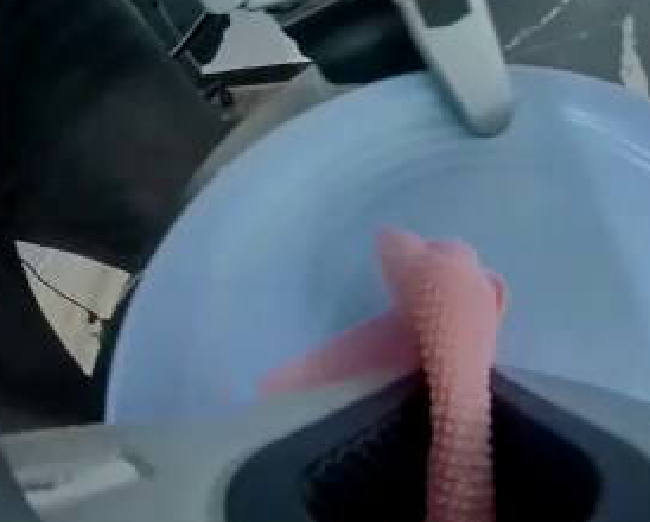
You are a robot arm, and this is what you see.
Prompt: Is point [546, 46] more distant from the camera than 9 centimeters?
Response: yep

